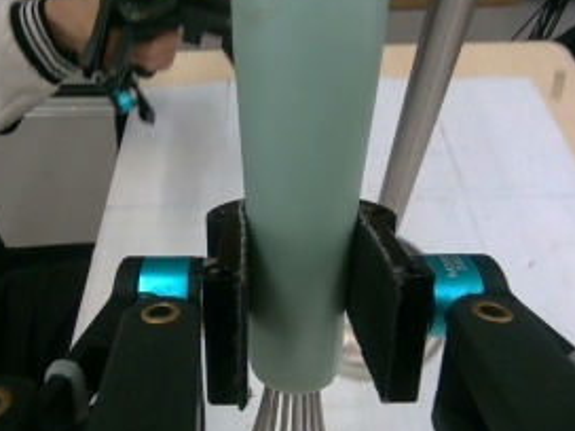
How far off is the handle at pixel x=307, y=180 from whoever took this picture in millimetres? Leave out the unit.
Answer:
84
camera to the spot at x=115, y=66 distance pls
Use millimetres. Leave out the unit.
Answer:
359
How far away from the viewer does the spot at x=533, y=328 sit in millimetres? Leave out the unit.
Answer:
68
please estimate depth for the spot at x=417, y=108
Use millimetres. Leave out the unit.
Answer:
251
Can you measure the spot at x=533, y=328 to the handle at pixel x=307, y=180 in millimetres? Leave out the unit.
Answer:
42
